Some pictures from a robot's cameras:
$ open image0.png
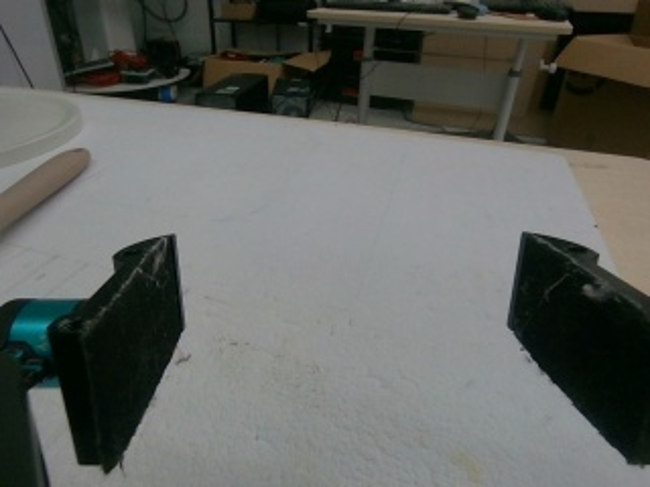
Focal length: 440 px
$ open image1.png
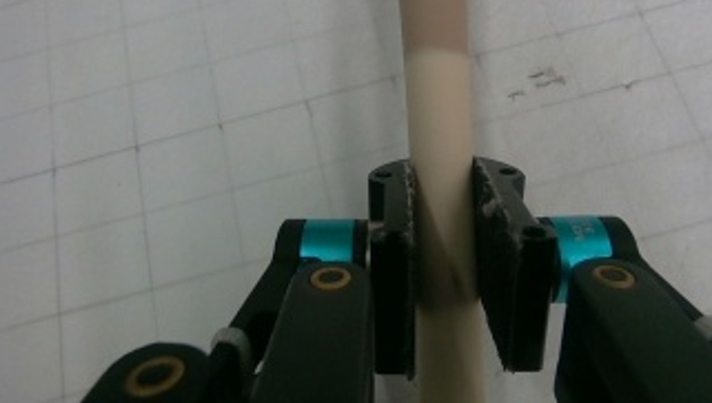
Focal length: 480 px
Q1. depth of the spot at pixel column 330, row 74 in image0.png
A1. 277.2 cm

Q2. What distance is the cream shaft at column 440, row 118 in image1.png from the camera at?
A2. 8.8 cm

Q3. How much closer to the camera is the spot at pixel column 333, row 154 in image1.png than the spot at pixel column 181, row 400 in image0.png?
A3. 2.5 cm

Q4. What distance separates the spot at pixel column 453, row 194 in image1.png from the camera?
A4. 8.9 cm

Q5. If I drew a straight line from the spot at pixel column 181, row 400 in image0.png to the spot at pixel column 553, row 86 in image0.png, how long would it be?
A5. 240.4 cm

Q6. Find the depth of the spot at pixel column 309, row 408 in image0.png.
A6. 15.2 cm

